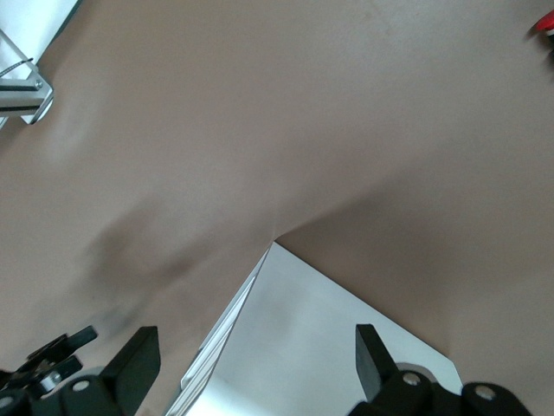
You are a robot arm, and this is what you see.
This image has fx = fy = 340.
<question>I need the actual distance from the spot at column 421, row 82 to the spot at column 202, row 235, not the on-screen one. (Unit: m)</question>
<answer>About 0.39 meters</answer>
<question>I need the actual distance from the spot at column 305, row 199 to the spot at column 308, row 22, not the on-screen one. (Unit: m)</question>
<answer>About 0.23 meters</answer>
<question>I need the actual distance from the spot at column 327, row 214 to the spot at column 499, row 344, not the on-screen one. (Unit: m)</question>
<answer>About 0.34 meters</answer>
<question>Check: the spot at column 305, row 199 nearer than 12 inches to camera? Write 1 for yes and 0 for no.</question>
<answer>0</answer>
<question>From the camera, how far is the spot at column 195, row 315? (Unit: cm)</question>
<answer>About 61 centimeters</answer>
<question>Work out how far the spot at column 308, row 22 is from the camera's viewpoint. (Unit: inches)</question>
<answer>About 17 inches</answer>
